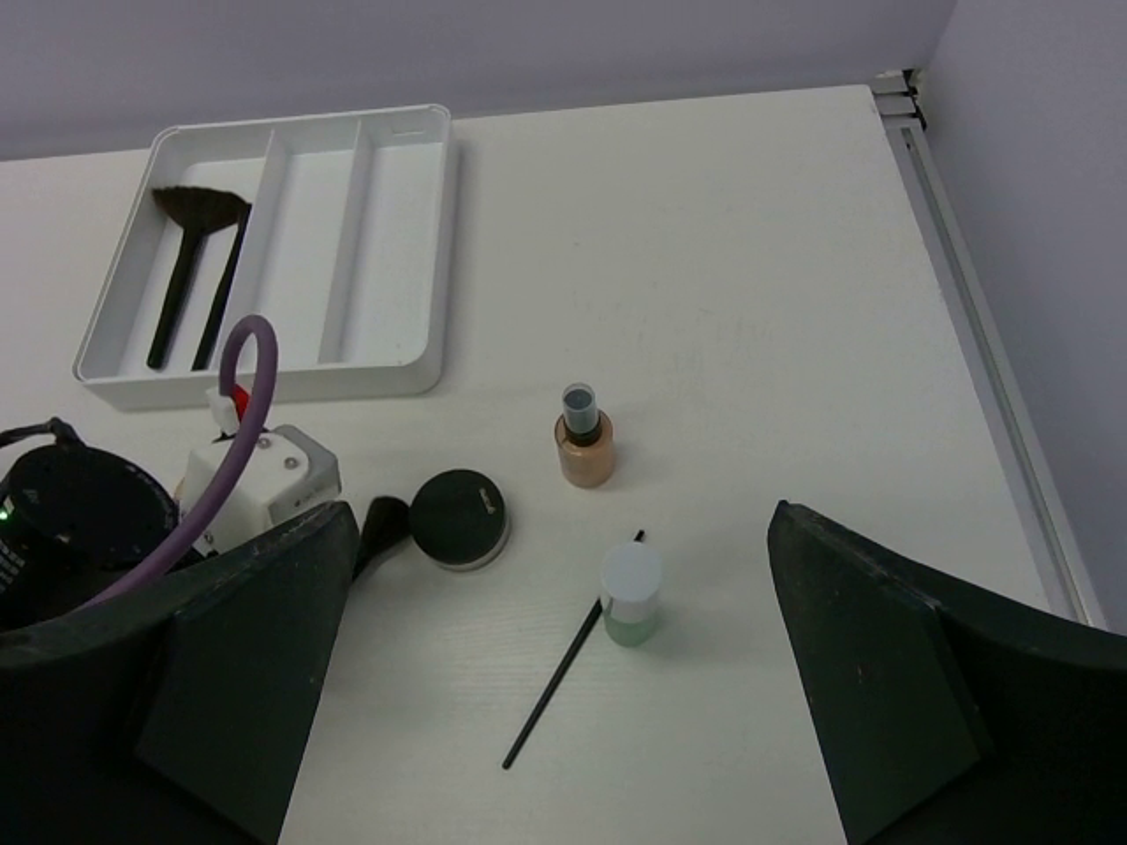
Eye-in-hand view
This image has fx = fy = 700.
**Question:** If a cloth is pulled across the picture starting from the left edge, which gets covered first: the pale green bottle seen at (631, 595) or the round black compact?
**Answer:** The round black compact

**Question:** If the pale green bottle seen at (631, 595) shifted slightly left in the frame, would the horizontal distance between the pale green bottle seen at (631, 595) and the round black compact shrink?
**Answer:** Yes

